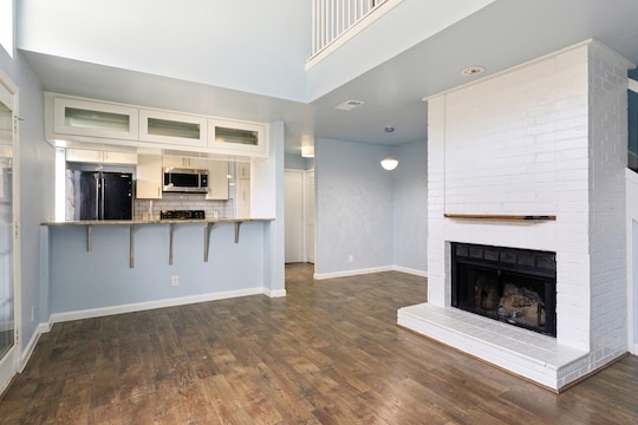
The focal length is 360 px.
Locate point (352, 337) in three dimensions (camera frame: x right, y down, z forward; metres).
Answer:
(0.33, 1.17, 3.39)

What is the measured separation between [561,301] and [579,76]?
172 cm

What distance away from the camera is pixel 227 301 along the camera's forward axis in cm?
482

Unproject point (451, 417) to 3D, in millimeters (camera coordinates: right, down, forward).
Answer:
(775, 1188, 2059)

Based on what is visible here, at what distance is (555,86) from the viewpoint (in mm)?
2685

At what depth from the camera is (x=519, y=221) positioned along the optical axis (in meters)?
2.98

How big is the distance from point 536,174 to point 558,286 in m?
0.91

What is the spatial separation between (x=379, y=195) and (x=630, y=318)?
4.34 m

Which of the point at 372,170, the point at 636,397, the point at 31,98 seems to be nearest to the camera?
the point at 636,397

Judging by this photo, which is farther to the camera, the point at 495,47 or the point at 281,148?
the point at 281,148

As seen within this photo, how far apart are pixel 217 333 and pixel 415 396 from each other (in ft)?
6.76

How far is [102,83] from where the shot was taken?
3534 mm

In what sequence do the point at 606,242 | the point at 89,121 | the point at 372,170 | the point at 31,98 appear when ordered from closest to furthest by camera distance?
the point at 606,242 < the point at 31,98 < the point at 89,121 < the point at 372,170

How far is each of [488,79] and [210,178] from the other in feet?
17.0

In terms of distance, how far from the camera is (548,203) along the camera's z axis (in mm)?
2767

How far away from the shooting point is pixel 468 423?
1996mm

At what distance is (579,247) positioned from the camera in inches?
101

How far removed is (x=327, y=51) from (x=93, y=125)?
2.69 m

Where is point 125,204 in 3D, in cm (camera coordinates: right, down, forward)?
(-318, -13, 612)

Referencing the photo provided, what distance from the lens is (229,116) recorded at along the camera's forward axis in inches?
185

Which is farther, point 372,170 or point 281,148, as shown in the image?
point 372,170

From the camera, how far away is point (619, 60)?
2.73m
